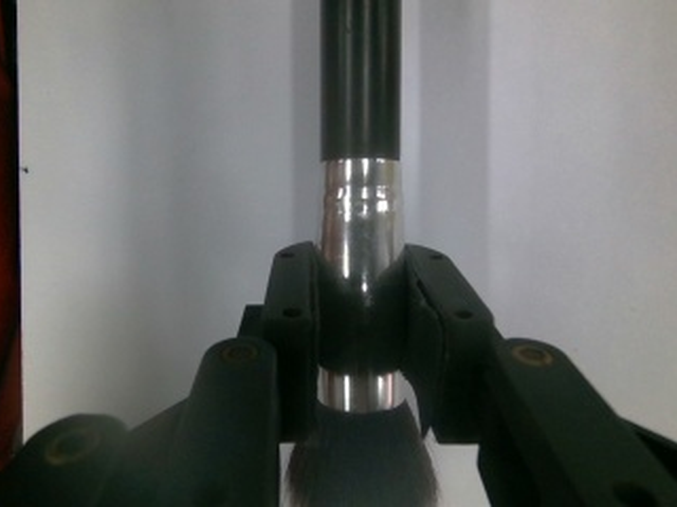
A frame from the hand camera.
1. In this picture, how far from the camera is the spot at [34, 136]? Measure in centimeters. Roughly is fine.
14
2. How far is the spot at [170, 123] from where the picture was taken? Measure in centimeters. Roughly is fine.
14
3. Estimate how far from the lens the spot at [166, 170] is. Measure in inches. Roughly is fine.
6
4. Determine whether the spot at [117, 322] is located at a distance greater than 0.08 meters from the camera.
yes
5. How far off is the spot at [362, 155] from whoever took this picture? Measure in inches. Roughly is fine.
3
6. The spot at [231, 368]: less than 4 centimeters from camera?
no
